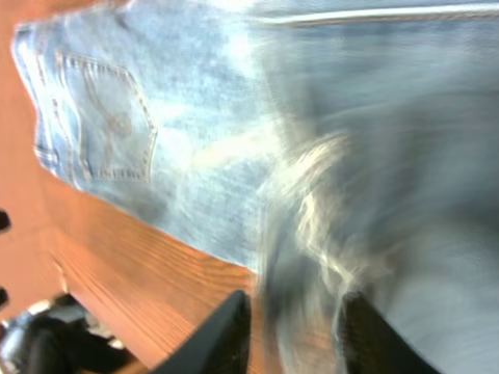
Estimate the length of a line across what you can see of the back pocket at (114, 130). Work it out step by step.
Actual span ≈ 12.8 cm
Edges: (99, 61), (126, 179)
Apparent span = √((126 - 99)² + (179 - 61)²) = 121 px
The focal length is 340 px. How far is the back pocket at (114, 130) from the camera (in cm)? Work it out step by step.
Distance from the camera = focal length × actual span / apparent span = 340 × 12.8 / 121 = 36.0 cm
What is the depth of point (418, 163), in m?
0.180
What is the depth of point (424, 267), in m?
0.190
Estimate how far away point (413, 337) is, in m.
0.202
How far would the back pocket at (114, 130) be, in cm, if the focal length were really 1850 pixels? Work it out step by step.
Distance from the camera = focal length × actual span / apparent span = 1850 × 12.8 / 121 = 195.7 cm
